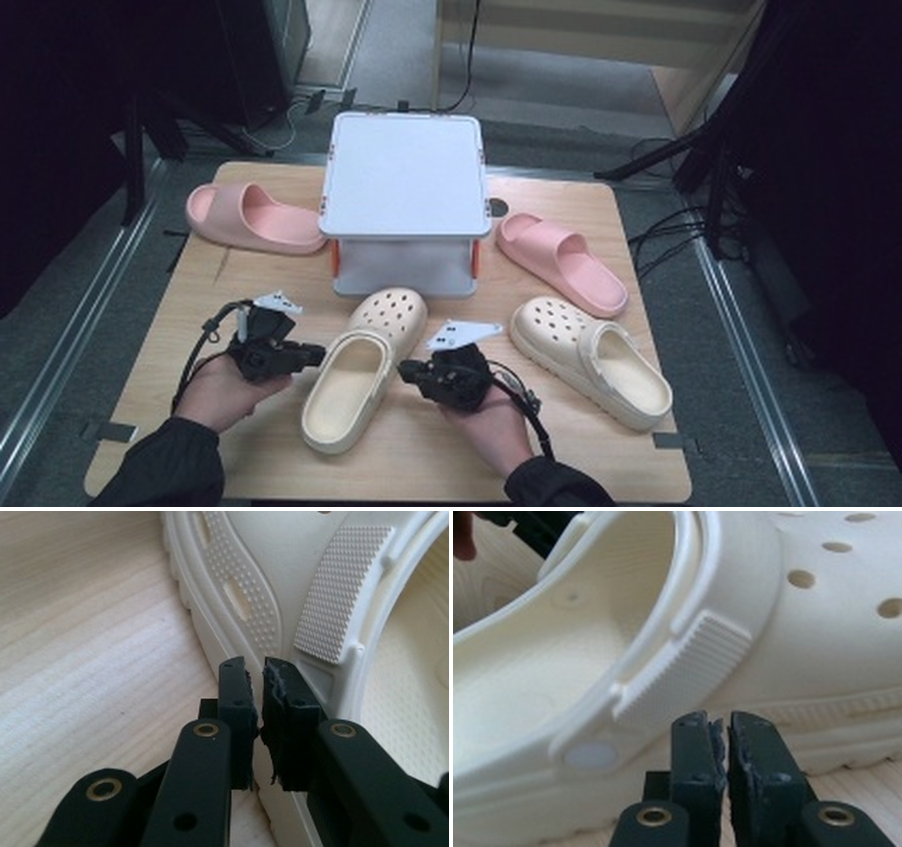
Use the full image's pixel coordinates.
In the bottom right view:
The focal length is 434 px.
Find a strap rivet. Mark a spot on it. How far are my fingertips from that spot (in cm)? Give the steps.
Where the fingertips would meet: pixel (719, 750), depth ≈ 11.2 cm
Strap rivet: pixel (592, 756), depth ≈ 14.4 cm
Ahead = object depth - fingertip depth = 14.4 - 11.2 = 3.2 cm
Right of the fingertips ≈ -3.9 cm
Down from the fingertips ≈ 0.4 cm
Total distance = √(ahead² + right² + down²) = √(3.2² + (-3.9)² + 0.4²) = 5.1 cm
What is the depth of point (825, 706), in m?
0.14
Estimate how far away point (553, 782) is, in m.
0.15
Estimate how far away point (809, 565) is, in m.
0.13
